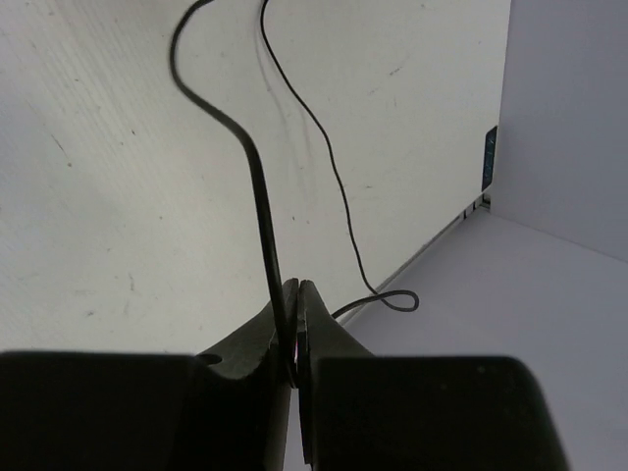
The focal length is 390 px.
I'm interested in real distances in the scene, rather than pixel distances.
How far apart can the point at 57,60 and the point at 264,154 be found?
0.526 ft

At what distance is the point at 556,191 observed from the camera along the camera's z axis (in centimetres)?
58.9

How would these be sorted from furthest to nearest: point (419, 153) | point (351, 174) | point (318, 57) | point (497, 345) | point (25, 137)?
1. point (497, 345)
2. point (419, 153)
3. point (351, 174)
4. point (318, 57)
5. point (25, 137)

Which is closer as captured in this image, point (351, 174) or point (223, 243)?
point (223, 243)

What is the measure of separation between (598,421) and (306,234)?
391mm

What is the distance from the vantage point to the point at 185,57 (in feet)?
0.867

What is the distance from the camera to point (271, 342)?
0.082m

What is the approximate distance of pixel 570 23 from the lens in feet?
1.501

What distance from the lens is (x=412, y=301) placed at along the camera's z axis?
0.599 meters

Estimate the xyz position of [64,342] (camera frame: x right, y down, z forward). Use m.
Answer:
(-0.189, 0.077, 0.287)

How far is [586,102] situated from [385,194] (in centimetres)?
29.2

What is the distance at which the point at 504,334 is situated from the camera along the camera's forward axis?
1.735 ft

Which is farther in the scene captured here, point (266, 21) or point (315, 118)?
point (315, 118)

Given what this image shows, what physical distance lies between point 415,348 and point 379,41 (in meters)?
0.394

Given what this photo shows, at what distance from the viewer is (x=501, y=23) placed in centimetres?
49.0

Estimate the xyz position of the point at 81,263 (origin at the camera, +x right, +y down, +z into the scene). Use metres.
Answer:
(-0.167, 0.016, 0.273)

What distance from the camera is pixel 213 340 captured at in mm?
384
